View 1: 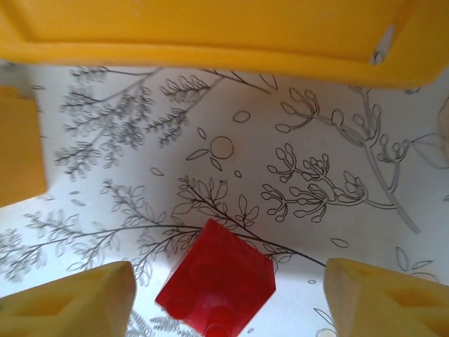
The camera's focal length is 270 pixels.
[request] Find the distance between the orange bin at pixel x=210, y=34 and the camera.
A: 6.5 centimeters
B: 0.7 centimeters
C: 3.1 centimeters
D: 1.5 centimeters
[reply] A
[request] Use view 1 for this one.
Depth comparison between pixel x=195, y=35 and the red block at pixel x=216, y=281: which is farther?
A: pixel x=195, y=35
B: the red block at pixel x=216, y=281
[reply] B
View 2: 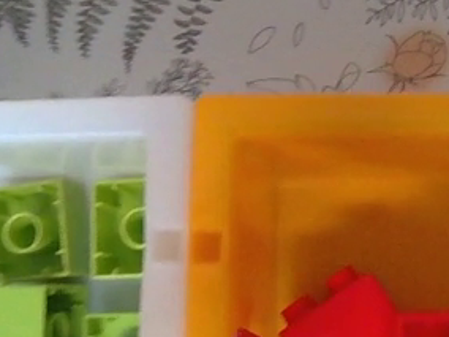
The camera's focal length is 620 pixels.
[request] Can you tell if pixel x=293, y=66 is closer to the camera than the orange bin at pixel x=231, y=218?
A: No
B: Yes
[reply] A
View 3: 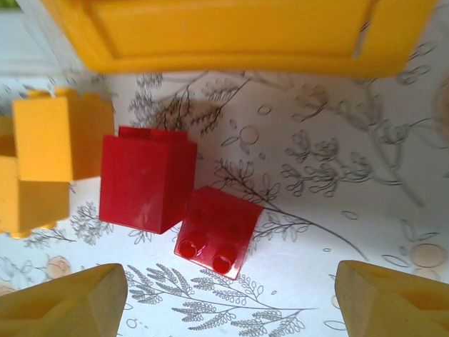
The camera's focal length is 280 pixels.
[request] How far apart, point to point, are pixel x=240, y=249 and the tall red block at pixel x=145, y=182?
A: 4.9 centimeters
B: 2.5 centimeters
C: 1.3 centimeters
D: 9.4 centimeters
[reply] A
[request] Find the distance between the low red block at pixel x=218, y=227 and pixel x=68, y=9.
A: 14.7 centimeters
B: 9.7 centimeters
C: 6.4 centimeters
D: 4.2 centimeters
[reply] B
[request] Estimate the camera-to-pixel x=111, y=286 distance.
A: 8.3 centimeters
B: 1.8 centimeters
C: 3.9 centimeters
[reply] A
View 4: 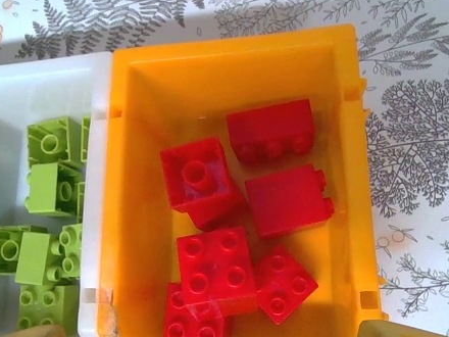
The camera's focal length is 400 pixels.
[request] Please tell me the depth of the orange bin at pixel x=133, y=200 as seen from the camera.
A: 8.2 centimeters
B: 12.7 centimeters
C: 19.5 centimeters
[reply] C
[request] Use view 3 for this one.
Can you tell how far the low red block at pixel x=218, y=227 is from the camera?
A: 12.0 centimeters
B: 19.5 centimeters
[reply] A
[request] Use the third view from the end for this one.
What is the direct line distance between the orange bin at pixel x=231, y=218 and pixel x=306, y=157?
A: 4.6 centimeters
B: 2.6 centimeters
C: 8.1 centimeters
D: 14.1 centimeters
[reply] B
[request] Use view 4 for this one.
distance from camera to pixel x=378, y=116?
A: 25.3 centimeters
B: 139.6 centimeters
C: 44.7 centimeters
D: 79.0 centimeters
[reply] A
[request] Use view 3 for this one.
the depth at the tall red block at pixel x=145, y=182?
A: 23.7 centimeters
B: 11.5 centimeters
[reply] B
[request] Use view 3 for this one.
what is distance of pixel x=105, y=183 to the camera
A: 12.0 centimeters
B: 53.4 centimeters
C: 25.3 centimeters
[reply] A
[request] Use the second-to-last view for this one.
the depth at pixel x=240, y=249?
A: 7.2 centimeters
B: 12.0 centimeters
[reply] B
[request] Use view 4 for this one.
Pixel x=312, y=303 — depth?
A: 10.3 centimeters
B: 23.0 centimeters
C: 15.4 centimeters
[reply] B
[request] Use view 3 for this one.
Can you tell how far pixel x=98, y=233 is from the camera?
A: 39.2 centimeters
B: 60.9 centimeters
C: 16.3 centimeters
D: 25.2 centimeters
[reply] C
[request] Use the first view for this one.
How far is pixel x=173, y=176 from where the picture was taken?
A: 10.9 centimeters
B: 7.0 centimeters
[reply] A
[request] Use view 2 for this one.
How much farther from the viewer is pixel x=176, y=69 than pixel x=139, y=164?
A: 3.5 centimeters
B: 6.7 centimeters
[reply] B
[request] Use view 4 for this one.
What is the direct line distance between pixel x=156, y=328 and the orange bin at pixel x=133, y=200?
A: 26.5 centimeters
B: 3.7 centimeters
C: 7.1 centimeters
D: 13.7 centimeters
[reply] C
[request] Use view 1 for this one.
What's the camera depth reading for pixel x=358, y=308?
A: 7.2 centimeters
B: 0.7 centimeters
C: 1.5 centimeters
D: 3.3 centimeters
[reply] A
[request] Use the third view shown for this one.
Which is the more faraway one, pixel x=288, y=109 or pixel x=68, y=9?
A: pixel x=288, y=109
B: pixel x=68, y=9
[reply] A
